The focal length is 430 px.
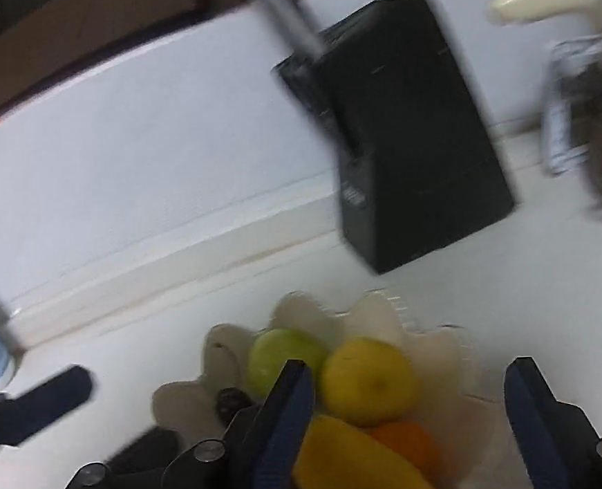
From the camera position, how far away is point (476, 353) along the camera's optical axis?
0.914 ft

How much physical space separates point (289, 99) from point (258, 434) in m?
0.37

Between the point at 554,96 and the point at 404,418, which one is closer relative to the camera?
the point at 404,418

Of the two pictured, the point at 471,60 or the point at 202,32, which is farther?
the point at 471,60

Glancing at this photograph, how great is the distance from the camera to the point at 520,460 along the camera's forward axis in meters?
0.20

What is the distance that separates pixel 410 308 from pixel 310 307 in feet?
0.33

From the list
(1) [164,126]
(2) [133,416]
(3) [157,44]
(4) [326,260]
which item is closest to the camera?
(2) [133,416]

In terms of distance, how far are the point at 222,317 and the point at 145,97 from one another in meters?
0.22

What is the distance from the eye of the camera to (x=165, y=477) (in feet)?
0.23

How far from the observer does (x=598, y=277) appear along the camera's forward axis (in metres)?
0.30

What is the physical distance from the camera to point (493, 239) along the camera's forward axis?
0.38 meters

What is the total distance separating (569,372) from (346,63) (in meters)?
0.27

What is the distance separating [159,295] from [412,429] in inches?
13.49

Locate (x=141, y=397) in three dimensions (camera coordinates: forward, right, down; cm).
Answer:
(33.9, -14.6, 12.8)

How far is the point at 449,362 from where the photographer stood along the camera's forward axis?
8.50 inches

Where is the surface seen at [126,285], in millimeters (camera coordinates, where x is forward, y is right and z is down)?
(450, -198, 44)

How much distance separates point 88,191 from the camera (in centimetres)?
40.5

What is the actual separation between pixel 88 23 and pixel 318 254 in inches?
13.65

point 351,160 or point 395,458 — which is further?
point 351,160

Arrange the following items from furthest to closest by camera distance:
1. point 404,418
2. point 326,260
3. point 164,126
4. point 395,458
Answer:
point 326,260 → point 164,126 → point 404,418 → point 395,458

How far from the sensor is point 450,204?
366 millimetres

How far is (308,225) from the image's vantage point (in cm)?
45.8

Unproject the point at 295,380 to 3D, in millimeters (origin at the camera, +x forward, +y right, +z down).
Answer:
(109, -2, 36)
